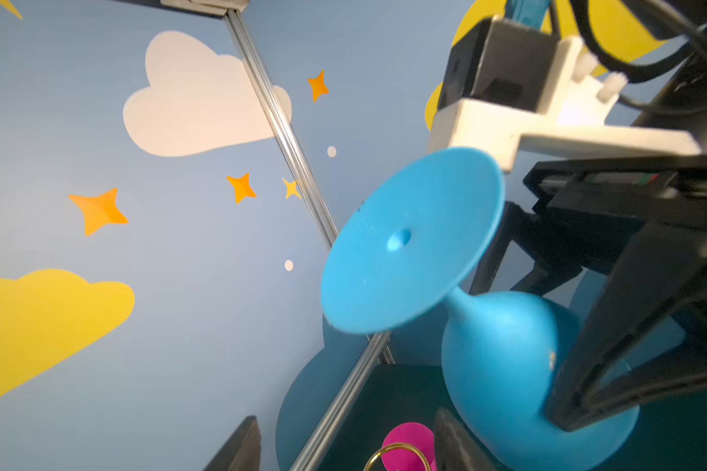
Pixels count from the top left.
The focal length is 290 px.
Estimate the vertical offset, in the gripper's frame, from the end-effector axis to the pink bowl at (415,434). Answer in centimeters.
Shift 32.9 centimeters down.
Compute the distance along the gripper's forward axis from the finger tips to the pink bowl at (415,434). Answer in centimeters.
I'd say 22.0 centimeters.
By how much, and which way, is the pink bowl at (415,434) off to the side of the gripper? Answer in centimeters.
11.1 centimeters to the right, approximately.
